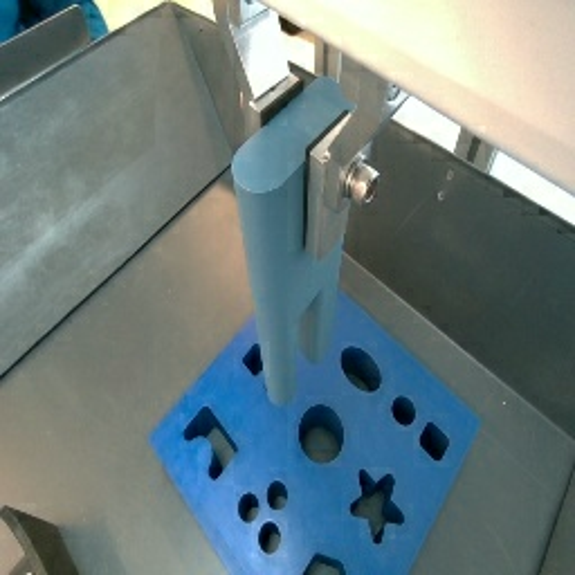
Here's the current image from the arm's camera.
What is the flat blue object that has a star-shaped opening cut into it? It is a board with variously shaped holes cut through it.
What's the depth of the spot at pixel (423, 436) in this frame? The camera sees the spot at pixel (423, 436) at a depth of 345 millimetres.
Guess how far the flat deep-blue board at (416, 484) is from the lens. From where the picture was taken, the flat deep-blue board at (416, 484) is about 310 millimetres away.
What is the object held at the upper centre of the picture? A blue-grey forked peg
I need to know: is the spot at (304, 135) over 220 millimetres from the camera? nope
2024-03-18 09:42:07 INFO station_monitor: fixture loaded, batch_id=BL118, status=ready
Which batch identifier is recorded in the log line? BL118
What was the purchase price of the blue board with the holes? The price of the board cannot be determined from the photo.
